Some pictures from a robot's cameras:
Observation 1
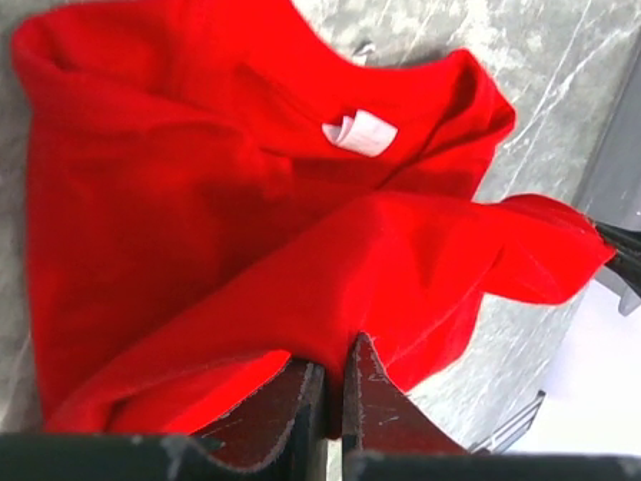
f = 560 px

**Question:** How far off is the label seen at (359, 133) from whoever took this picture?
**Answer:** 240 mm

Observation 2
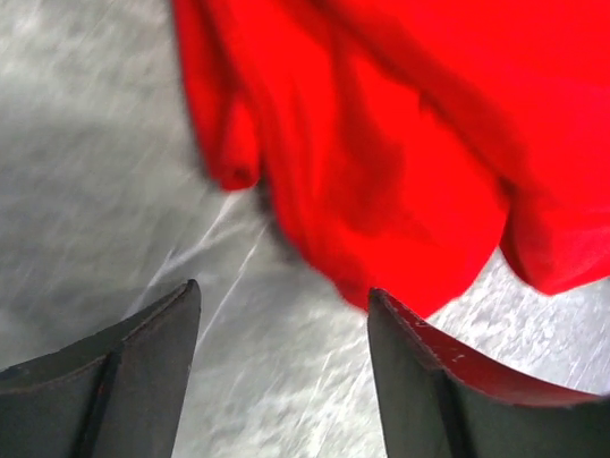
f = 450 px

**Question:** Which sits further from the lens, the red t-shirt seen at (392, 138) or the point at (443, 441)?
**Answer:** The red t-shirt seen at (392, 138)

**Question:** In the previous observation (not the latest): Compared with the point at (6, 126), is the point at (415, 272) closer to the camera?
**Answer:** No

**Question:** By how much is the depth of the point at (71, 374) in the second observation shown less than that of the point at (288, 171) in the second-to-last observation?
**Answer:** 160 mm

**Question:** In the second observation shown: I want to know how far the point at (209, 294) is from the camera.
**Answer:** 159 mm

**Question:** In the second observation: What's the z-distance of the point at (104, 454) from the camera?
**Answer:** 78 mm

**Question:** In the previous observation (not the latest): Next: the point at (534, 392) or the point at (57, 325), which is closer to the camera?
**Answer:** The point at (57, 325)

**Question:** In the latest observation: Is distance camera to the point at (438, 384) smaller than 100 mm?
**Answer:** Yes

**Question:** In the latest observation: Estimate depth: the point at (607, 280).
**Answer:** 516 mm

